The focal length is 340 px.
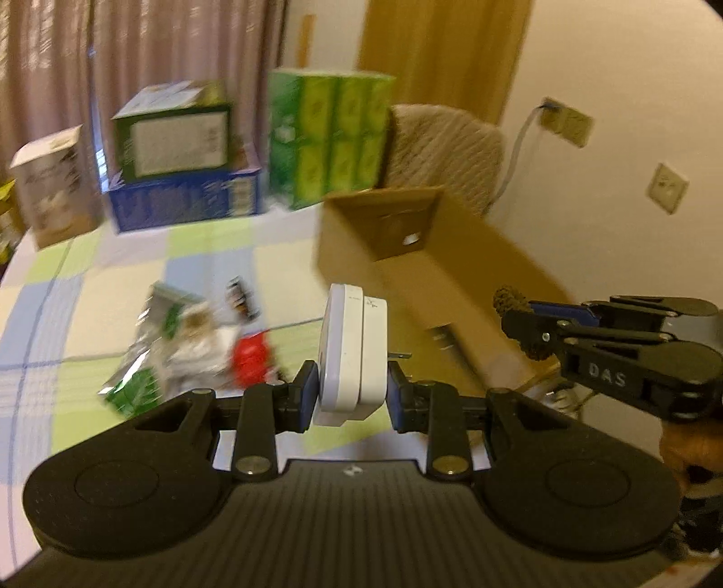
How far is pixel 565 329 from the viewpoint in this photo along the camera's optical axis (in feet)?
0.503

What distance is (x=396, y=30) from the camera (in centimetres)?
61.2

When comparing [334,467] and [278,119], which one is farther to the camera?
[278,119]

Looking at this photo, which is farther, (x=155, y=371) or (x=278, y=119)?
(x=278, y=119)

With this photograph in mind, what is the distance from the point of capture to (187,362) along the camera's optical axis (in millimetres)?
320

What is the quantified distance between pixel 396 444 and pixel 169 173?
0.528 meters

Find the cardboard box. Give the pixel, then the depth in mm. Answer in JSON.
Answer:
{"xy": [434, 267], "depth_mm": 576}

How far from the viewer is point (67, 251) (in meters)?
0.447

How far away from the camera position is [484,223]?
0.463 metres

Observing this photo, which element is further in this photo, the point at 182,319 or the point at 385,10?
the point at 385,10

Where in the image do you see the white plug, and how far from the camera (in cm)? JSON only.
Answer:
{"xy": [353, 352], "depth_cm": 13.6}

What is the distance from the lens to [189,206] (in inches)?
21.18

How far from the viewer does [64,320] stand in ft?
1.159

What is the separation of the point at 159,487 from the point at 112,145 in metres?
1.639

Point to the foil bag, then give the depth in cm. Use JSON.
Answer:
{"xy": [140, 384], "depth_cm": 29.4}

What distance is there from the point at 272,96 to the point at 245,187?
17.7 cm

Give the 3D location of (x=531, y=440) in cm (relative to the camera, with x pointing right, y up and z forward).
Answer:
(4.1, -3.5, 6.4)

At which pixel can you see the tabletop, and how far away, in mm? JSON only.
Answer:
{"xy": [212, 253], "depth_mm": 513}

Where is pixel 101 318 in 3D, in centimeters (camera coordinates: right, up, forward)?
(-35.2, -4.5, 37.5)

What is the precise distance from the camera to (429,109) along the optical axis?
76.1 cm

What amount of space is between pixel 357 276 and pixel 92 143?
1486 millimetres
